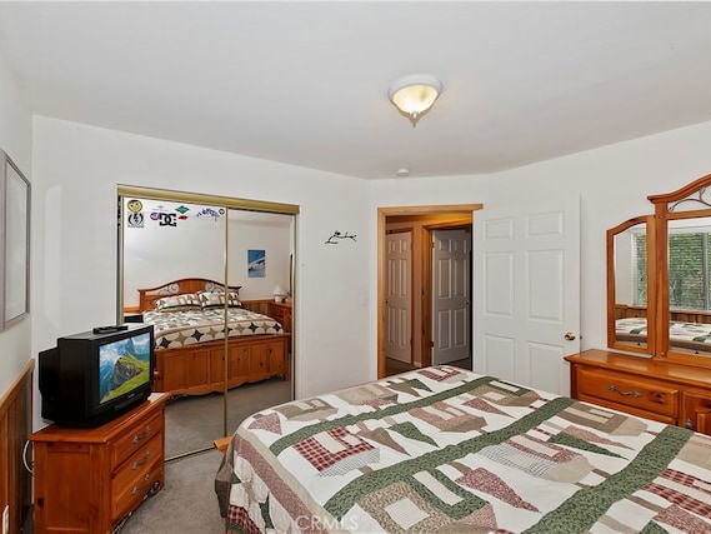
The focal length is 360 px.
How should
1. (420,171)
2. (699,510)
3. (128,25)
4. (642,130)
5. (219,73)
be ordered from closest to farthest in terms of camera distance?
1. (699,510)
2. (128,25)
3. (219,73)
4. (642,130)
5. (420,171)

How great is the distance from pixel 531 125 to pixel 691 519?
2.17 metres

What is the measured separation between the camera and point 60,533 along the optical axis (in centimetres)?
176

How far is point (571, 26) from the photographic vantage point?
1459 millimetres

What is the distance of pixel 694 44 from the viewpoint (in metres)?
1.61

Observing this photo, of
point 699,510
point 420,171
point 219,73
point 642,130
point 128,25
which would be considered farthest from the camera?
point 420,171

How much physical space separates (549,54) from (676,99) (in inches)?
42.3

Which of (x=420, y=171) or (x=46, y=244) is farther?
(x=420, y=171)

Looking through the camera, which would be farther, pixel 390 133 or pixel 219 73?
pixel 390 133

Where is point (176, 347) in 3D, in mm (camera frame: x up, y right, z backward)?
(-647, -1452, -2852)

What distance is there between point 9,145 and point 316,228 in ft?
7.35

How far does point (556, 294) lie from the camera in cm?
303

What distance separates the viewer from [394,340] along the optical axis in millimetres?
5571

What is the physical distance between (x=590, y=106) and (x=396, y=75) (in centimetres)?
126

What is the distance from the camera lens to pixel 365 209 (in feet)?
12.6

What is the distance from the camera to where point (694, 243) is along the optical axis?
2.51 metres

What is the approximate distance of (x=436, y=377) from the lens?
2.37 m

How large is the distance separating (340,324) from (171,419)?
169 cm

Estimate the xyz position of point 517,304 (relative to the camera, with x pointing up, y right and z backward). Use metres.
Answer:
(-0.33, 1.43, -3.28)

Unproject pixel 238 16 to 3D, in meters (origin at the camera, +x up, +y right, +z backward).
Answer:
(0.94, -0.45, -1.34)

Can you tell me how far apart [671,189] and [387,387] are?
7.87 feet

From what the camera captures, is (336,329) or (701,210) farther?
(336,329)

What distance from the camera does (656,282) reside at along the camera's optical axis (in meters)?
2.64
